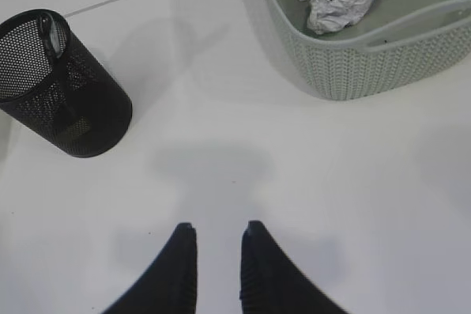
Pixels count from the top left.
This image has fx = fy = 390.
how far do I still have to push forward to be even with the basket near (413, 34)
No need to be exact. 14 cm
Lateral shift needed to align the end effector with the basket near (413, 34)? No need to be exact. 12 cm right
